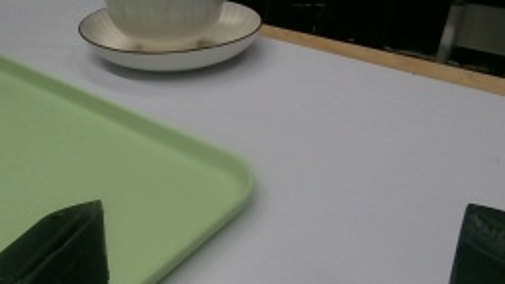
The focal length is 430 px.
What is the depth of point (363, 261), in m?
0.220
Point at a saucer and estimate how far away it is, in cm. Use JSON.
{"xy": [100, 30], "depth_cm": 42.6}
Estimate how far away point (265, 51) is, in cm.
43.8
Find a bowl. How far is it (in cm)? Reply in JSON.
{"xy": [163, 14], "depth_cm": 36.3}
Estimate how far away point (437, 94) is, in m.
0.366
